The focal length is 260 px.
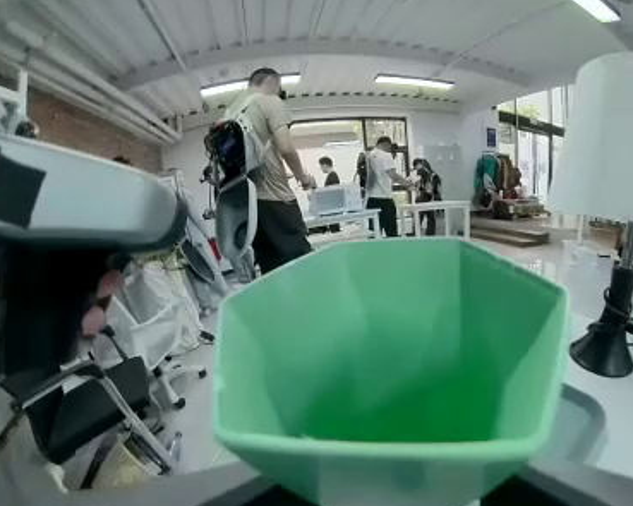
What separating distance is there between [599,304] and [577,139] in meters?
2.12

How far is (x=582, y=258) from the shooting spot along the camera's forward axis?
1.88 meters

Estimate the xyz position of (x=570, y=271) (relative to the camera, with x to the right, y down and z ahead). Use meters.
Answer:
(2.485, 0.037, 1.823)

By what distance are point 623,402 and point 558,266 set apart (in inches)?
114.72

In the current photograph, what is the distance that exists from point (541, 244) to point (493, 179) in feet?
6.04

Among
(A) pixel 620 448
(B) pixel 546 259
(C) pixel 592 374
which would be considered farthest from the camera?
(B) pixel 546 259

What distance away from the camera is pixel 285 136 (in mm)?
1500

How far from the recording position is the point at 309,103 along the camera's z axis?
14.414ft

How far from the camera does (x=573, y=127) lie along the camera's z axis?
0.620ft

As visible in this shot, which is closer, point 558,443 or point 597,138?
point 558,443

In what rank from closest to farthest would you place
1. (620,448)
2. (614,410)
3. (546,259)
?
1. (620,448)
2. (614,410)
3. (546,259)

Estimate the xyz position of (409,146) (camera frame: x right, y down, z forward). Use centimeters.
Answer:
(155.7, -198.9, 453.3)

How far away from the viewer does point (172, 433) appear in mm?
1120

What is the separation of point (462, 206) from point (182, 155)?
438.6 centimetres

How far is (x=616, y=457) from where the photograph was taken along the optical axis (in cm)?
7.6

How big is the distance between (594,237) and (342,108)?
14.062 ft

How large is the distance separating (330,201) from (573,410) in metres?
2.24

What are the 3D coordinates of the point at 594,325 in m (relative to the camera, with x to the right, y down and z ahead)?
(0.351, 0.072, 0.202)

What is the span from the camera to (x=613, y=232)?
1.71 m

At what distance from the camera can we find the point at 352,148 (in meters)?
4.56

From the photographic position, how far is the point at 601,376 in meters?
0.17

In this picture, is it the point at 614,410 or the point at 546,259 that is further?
the point at 546,259

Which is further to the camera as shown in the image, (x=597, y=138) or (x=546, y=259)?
(x=546, y=259)
